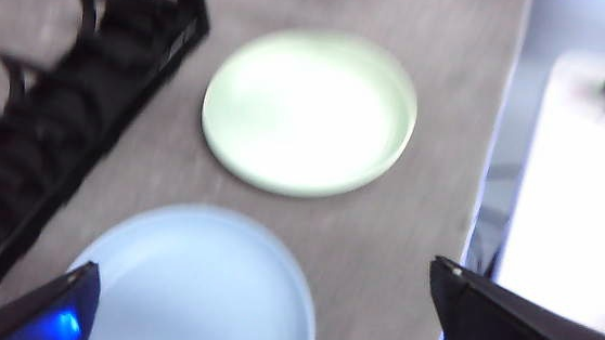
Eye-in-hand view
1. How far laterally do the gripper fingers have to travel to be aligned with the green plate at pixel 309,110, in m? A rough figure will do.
right: 0.04 m
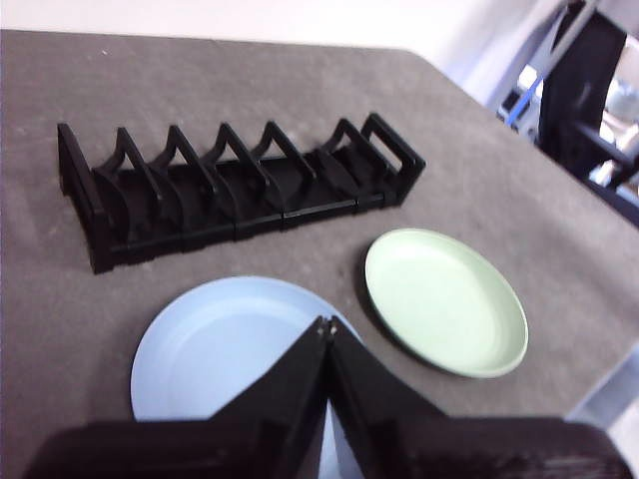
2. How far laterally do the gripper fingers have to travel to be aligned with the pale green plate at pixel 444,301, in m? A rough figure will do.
right: 0.14 m
